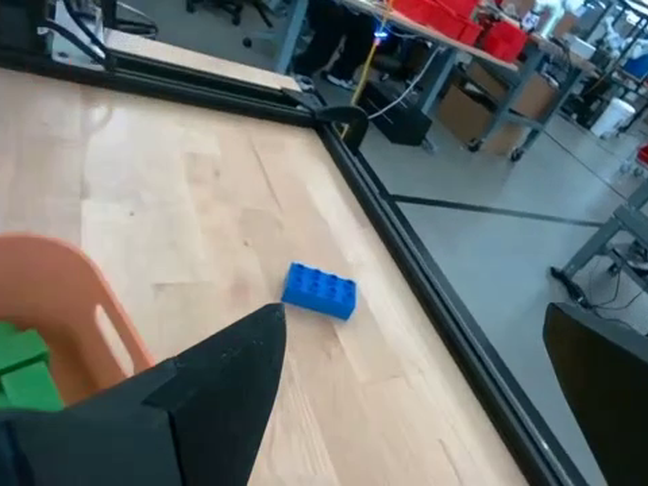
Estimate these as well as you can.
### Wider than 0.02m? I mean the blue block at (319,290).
yes

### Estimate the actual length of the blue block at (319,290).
0.063m

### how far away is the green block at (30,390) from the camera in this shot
0.216m

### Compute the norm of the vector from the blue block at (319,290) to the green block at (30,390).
0.208m

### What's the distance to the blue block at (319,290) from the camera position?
0.379m

